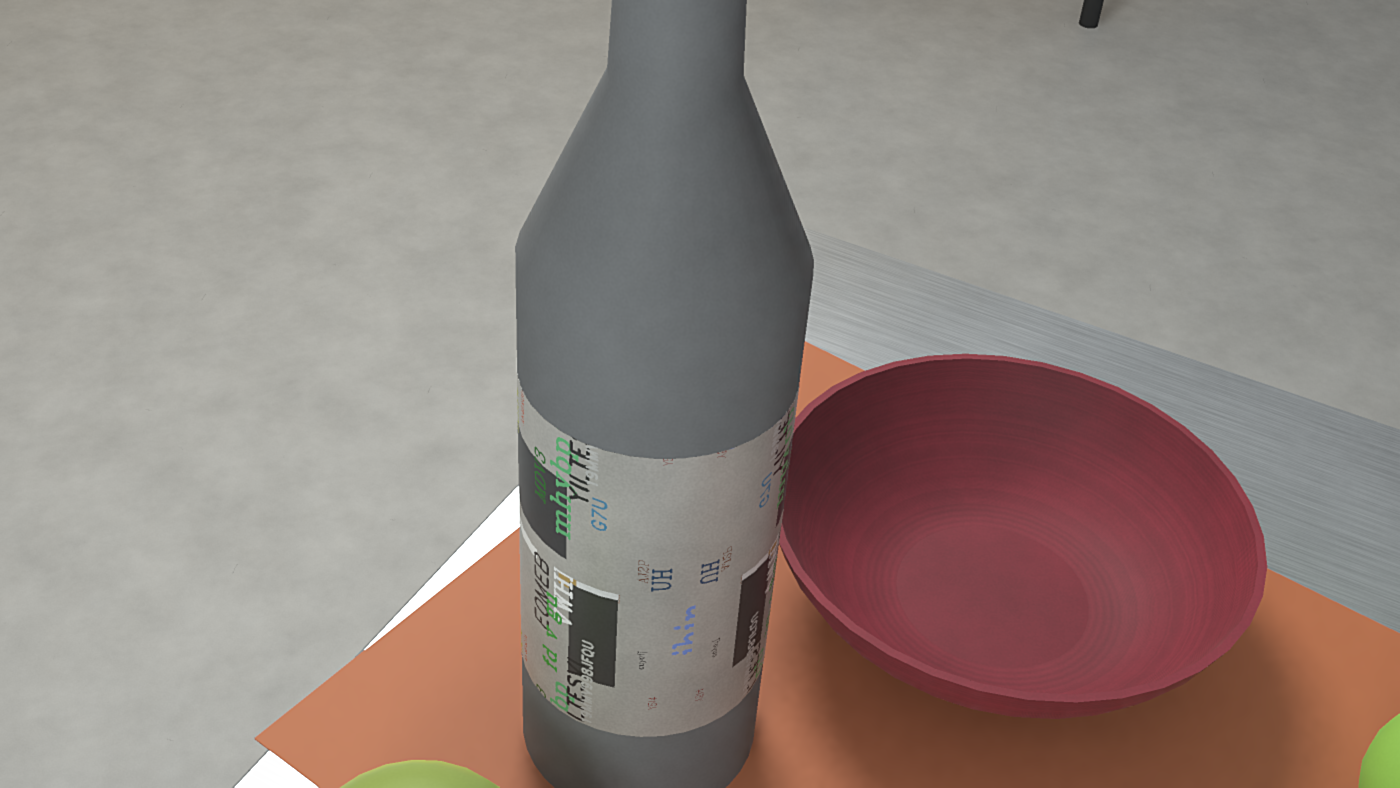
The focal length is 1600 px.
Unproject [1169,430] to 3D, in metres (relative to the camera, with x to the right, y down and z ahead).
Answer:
(0.172, 0.013, 0.586)

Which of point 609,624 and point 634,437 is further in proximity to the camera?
point 609,624

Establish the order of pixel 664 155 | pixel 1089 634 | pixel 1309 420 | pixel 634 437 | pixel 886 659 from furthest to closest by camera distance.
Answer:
pixel 1309 420
pixel 1089 634
pixel 886 659
pixel 634 437
pixel 664 155

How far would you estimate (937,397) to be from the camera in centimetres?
61.1

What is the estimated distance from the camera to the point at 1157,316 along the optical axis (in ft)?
5.83

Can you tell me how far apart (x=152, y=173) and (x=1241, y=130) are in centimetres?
137.9

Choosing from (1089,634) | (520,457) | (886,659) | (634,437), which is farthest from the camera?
(1089,634)

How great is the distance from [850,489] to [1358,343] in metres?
1.35

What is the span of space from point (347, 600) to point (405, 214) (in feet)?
1.97

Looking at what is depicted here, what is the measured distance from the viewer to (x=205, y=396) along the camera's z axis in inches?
62.01

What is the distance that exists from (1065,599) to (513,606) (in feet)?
0.65

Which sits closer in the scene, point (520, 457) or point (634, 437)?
point (634, 437)

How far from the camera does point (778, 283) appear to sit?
38.6cm

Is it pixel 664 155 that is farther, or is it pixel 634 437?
pixel 634 437

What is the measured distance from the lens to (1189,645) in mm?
533

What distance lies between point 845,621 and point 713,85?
0.666ft

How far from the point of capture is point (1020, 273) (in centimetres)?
182.4

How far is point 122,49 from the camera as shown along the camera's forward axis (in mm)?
2096

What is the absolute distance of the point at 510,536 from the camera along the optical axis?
0.59 m

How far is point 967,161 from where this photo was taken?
200.7 centimetres

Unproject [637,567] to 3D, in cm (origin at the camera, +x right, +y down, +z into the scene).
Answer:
(-1.7, 4.6, 42.5)

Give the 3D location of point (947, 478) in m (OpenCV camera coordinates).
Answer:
(0.094, 0.032, 0.610)

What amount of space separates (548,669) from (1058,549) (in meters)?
0.22
